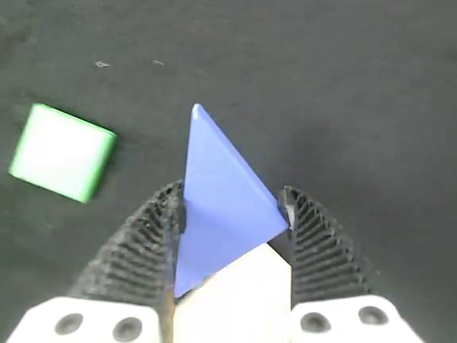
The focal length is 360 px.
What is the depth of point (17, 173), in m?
0.163
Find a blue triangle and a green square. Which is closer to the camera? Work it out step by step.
Blue triangle: at (216, 164), depth ≈ 11.5 cm
Green square: at (62, 152), depth ≈ 16.4 cm
Depths: 11.5 < 16.4
Closer: blue triangle
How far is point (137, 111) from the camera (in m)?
0.173
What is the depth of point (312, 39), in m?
0.174
